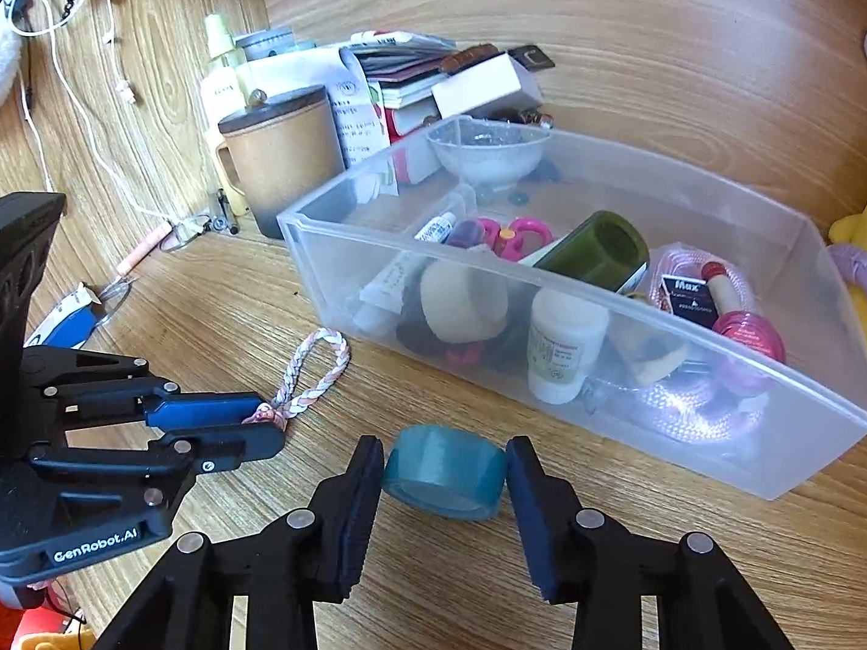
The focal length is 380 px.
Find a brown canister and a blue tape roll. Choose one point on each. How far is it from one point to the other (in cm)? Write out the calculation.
Brown canister: pixel (280, 149), depth ≈ 22.1 cm
Blue tape roll: pixel (446, 472), depth ≈ 10.3 cm
Difference in the image plane ≈ 21.2 cm
Depth difference = 22.1 − 10.3 = 11.8 cm
Straight-line distance = √(difference in the image plane² + depth difference²) = √(21.2² + 11.8²) = 24.3 cm
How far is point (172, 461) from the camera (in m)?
0.105
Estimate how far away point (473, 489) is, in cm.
10.2
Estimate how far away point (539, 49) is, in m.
0.218
